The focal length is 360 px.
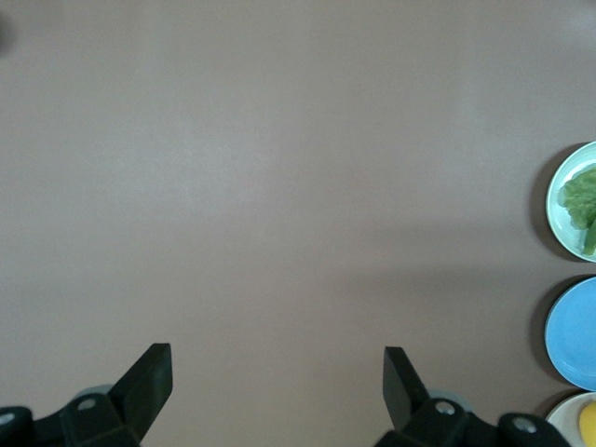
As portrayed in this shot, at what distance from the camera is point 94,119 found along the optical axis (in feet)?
1.963

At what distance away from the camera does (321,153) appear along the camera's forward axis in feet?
1.945

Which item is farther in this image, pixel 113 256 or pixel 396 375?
pixel 113 256

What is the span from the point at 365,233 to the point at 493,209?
21.4 centimetres

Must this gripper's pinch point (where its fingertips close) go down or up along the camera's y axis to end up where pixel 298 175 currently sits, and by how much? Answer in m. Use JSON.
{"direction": "up", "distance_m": 0.148}

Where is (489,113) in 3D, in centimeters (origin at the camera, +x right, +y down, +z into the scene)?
(30.6, -18.6, 58.2)

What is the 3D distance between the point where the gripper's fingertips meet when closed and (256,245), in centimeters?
44.8

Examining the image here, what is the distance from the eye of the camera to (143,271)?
615 mm

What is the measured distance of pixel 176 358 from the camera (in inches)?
24.53

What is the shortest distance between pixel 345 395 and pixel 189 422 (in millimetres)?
279

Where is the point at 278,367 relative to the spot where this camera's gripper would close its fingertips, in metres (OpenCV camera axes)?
(-0.028, 0.178, 0.455)

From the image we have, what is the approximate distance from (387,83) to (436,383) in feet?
1.672

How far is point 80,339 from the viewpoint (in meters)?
0.626

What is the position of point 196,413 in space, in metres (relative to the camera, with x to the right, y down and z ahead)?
(-0.182, 0.327, 0.628)

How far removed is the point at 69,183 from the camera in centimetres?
60.7

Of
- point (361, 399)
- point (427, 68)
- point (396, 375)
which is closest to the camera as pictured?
point (396, 375)

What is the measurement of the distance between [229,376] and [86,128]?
0.485 m

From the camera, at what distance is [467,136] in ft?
1.922

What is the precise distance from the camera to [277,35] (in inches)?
22.88

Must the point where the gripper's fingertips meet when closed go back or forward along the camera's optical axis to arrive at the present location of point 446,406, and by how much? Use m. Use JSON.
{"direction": "back", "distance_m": 0.060}

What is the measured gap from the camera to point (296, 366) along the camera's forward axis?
61.8 cm

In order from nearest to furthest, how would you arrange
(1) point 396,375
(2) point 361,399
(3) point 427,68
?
(1) point 396,375, (3) point 427,68, (2) point 361,399

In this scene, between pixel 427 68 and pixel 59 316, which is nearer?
pixel 427 68

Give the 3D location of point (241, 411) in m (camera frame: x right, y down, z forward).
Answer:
(-0.103, 0.320, 0.625)

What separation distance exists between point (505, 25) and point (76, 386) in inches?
37.09

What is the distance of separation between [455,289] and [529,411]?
24.7 cm
